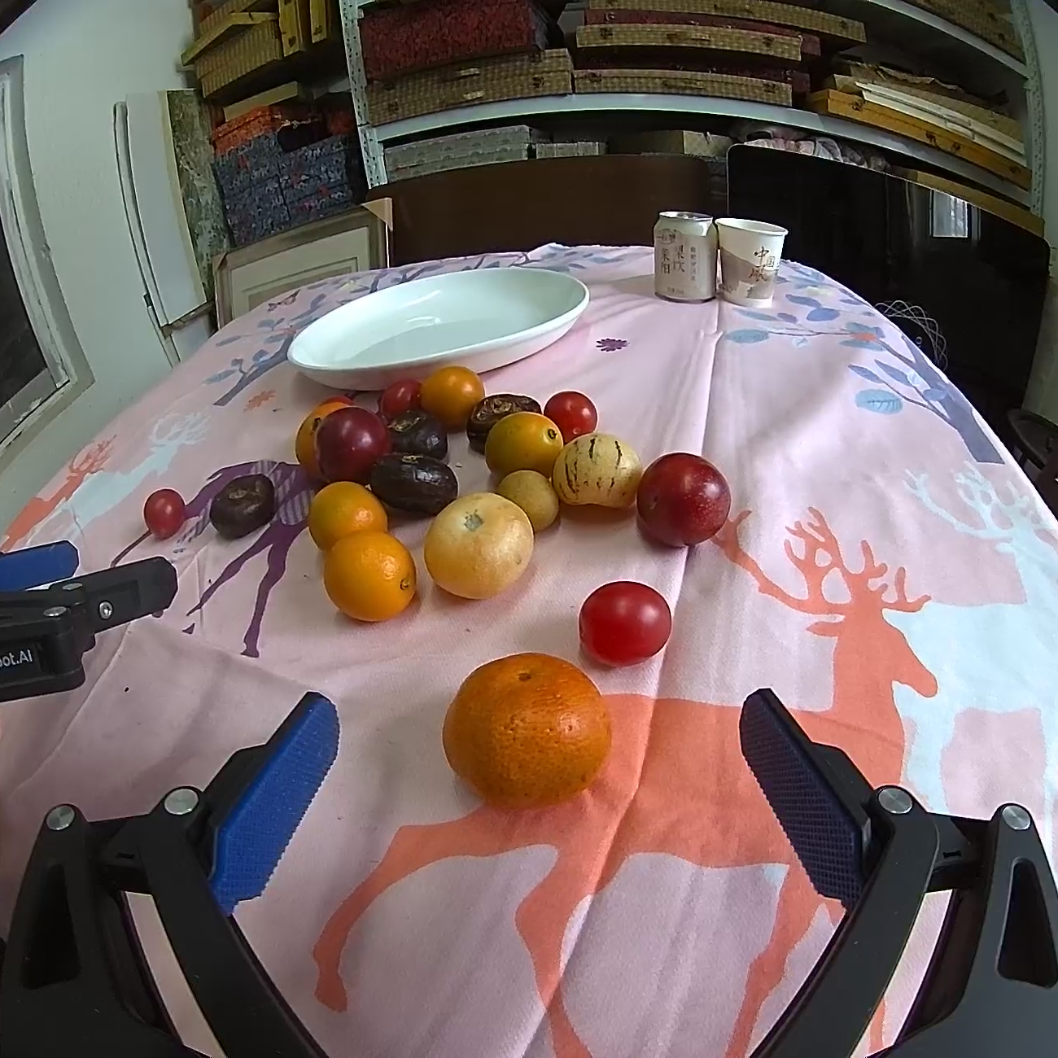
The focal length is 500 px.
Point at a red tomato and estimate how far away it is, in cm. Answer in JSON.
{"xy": [624, 623], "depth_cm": 16.0}
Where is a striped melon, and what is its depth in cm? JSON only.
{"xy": [597, 471], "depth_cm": 20.6}
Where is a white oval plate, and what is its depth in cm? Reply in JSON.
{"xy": [441, 326], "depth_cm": 42.2}
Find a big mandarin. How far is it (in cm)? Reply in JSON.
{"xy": [528, 729], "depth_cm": 11.7}
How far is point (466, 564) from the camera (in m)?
0.182
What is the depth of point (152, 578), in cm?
13.4
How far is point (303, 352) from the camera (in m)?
0.368
